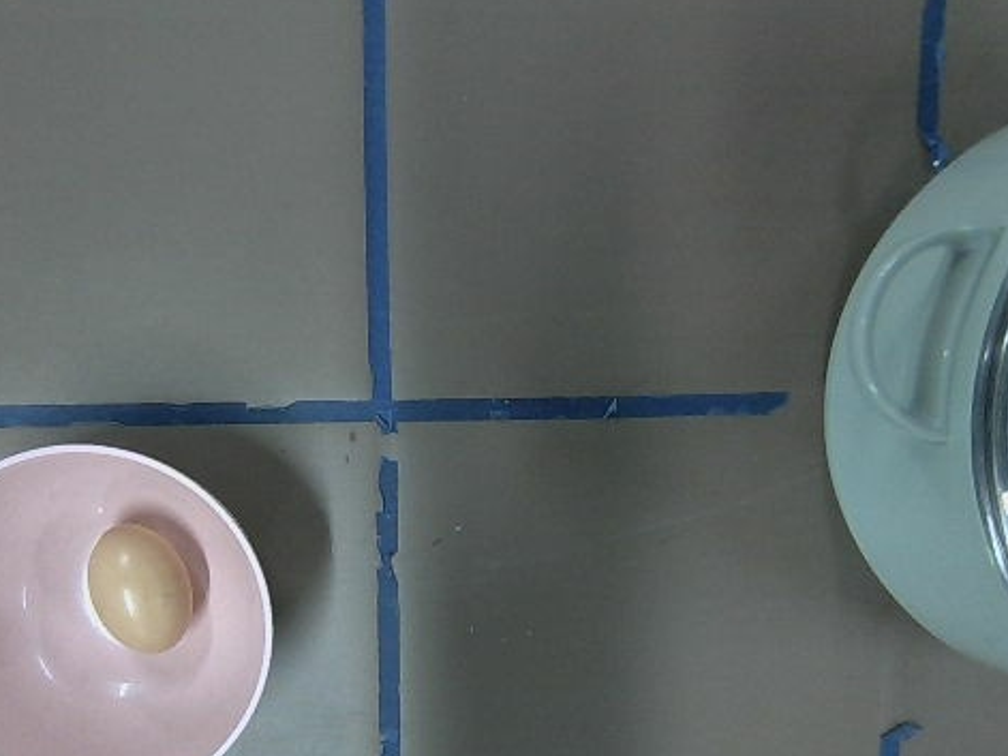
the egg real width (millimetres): 45
